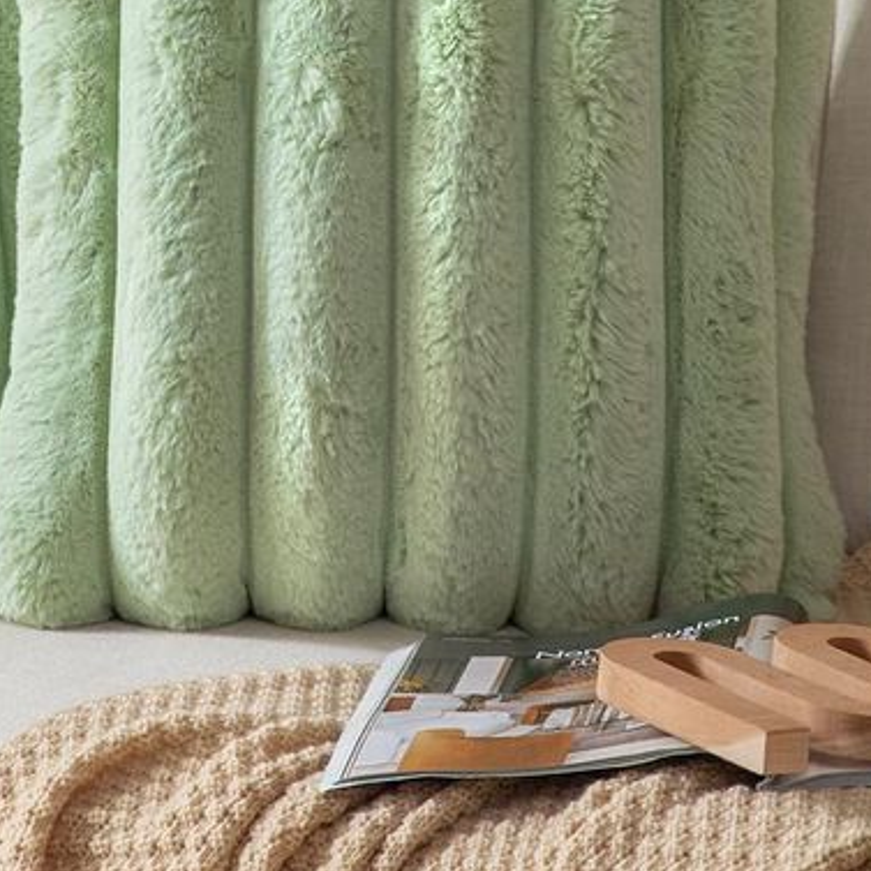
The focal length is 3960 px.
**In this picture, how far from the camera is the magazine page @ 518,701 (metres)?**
1.92 m

